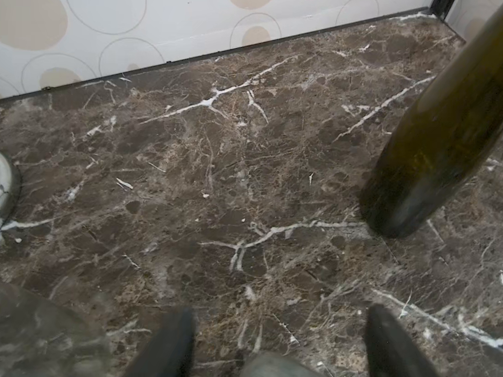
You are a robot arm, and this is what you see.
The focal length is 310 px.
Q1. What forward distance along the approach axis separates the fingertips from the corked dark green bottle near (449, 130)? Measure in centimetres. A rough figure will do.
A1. approx. 15 centimetres

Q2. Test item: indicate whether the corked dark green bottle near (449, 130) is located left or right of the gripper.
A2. right

